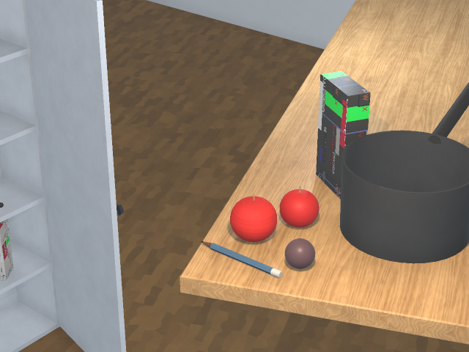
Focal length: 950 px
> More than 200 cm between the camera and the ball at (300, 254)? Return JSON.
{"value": false}
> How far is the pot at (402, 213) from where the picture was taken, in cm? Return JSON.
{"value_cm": 131}
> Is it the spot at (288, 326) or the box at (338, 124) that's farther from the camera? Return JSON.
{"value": "spot at (288, 326)"}
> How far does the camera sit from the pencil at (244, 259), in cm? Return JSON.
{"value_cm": 134}
